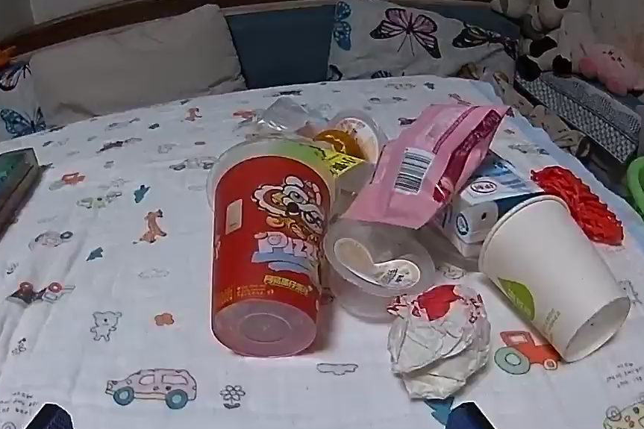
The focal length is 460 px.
Reading the scene right to left like a line of text, which comes first, the red printed plastic cup near (270, 197) or the white paper cup near (539, 257)? the white paper cup
After turning this image a quarter turn clockwise, is the red printed plastic cup near (270, 197) below or above the white paper cup near (539, 257)? above
